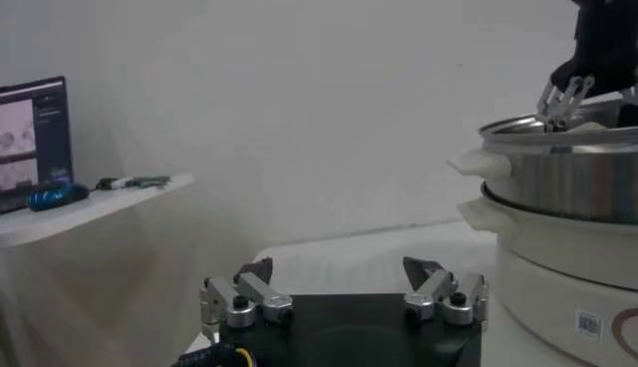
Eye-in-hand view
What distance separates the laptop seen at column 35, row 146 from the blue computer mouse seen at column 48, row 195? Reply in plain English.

The distance is about 10.9 inches.

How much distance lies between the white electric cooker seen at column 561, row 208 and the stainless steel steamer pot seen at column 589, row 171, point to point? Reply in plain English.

Just about 1.6 inches.

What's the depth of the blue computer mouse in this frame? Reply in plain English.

19.1 inches, roughly.

